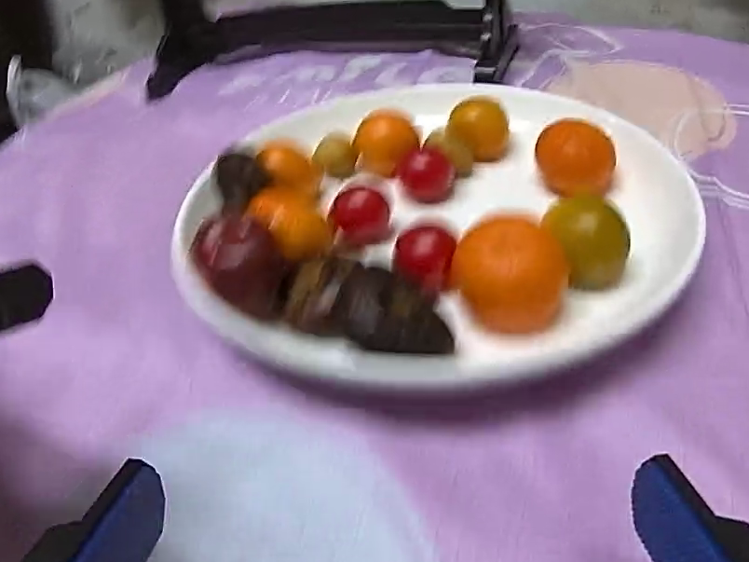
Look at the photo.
Before the grasp: does the big orange at (510,270) fit within a 10 cm grip aperture?
A: Yes
B: No
Answer: A
Is the white plate farther from the camera than the big orange at (510,270), or is it the other way around?
A: the big orange
B: the white plate
Answer: B
The cherry tomato at (360,212) — depth?
A: 5.8 cm
B: 27.0 cm
C: 58.0 cm
D: 12.5 cm
Answer: B
